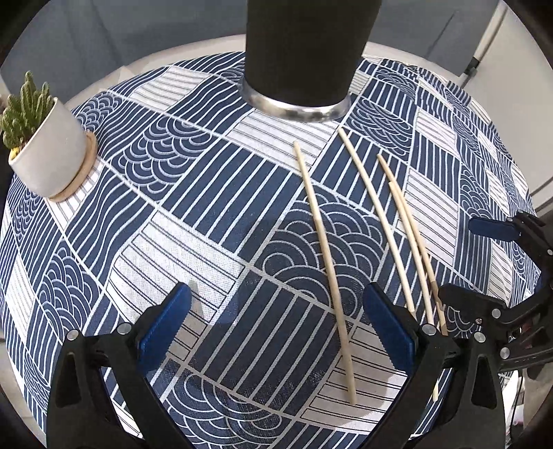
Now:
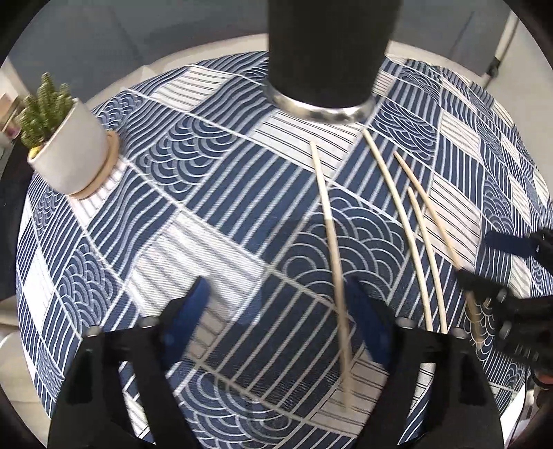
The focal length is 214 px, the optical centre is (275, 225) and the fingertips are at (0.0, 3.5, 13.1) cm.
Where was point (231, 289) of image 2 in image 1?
[211, 288]
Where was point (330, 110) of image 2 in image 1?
[306, 109]
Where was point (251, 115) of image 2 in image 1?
[227, 114]
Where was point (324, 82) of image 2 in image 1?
[301, 82]
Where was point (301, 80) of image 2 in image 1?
[278, 80]
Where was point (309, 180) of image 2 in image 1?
[285, 177]
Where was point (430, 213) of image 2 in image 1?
[407, 207]
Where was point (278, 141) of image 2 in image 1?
[254, 139]
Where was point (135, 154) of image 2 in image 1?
[112, 155]
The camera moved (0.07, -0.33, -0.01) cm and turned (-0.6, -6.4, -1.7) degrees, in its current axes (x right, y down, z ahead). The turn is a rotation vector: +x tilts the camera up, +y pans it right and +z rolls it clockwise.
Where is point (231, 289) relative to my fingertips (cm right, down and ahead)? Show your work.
Same point in image 1: (211, 288)
Lens distortion: small
Without the rotation = (211, 288) rotated by (0.6, 6.4, 1.7) degrees = (235, 282)
Shift in y = 282 − 289 = -7 px, too small to triangulate
Depth by eye ≈ 12.0 cm
Right of the camera ≈ -2.6 cm
Down from the camera ≈ 3.8 cm
From the fingertips = (right, down, depth) − fingertips = (-2.6, 3.8, 12.0) − (0.0, 3.5, 13.1) = (-2.6, 0.3, -1.1) cm
Would the fingertips close on that exact spot? maybe
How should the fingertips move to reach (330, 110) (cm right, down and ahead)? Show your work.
Same point in image 1: (306, 109)
Lens distortion: too large to triangulate
Depth by eye ≈ 16.0 cm
Right of the camera ≈ 4.7 cm
Down from the camera ≈ -9.9 cm
From the fingertips = (right, down, depth) − fingertips = (4.7, -9.9, 16.0) − (0.0, 3.5, 13.1) = (4.7, -13.4, 2.9) cm
Would the fingertips close on that exact spot? no
